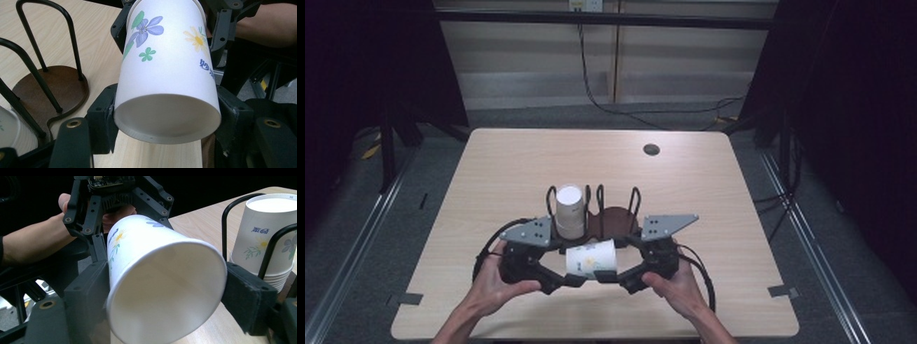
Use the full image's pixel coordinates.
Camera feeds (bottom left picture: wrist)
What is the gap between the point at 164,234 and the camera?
0.264 feet

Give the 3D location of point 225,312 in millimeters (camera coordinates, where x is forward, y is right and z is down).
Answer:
(220, 114, 77)

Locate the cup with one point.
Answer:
(165, 281)

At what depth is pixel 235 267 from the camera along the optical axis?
80mm

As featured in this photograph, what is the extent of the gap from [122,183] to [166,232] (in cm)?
10.8

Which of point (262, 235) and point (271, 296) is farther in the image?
point (262, 235)

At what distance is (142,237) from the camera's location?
83mm

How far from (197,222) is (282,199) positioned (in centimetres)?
28.2

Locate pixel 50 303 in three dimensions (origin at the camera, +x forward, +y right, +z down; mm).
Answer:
(64, -42, 19)

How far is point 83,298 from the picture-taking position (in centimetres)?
6.1

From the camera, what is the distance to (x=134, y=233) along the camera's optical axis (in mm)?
93

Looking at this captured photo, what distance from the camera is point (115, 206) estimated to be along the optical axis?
179 mm

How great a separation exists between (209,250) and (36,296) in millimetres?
1708

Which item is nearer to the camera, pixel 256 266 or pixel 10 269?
pixel 256 266

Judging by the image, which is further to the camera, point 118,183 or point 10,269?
point 10,269

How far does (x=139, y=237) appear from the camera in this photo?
0.275 feet

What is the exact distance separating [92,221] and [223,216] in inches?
6.67

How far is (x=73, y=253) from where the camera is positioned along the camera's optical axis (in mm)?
377
